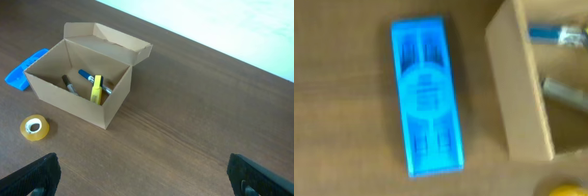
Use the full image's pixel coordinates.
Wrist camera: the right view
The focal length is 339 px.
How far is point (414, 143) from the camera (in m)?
0.32
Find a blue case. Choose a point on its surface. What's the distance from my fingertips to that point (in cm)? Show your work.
Where the fingertips would meet: at (447, 185), depth ≈ 9.5 cm
Blue case: at (427, 96), depth ≈ 31.6 cm
Ahead = object depth - fingertip depth = 31.6 - 9.5 = 22.1 cm
Right of the fingertips ≈ -2.1 cm
Down from the fingertips ≈ -0.6 cm
Straight-line distance = sqrt(ahead^2 + right^2 + down^2) = sqrt(22.1^2 + (-2.1)^2 + (-0.6)^2) = 22.2 cm
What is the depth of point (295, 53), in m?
0.34
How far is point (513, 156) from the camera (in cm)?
32.7
